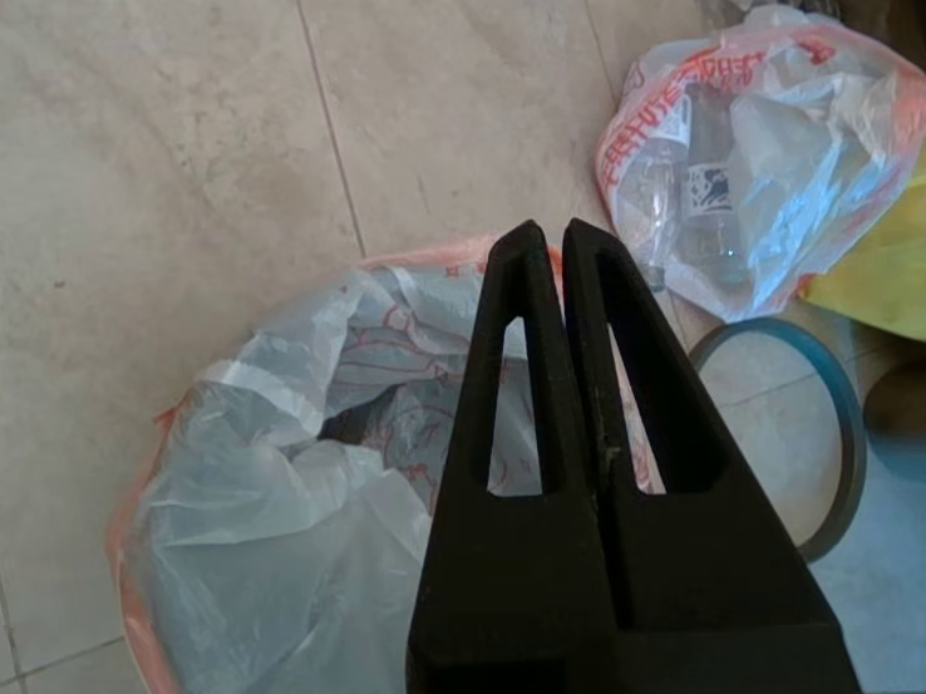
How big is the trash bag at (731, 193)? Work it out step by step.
Actual span ≈ 27.3 cm
Opposite edges: (678, 294), (826, 17)
Apparent span = sqrt((826 - 678)^2 + (294 - 17)^2) = 314 px
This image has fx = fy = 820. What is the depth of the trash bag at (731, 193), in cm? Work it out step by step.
Depth = focal length * actual span / apparent span = 820 * 27.3 / 314 = 71.3 cm
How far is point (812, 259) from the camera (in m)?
0.71
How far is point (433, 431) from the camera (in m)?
0.50
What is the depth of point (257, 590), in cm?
35.4
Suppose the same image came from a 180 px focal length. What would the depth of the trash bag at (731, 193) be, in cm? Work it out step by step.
Depth = focal length * actual span / apparent span = 180 * 27.3 / 314 = 15.6 cm
